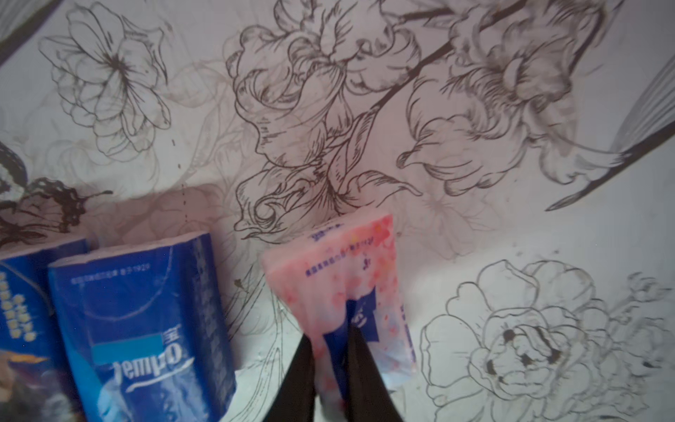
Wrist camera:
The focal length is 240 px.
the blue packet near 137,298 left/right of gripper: left
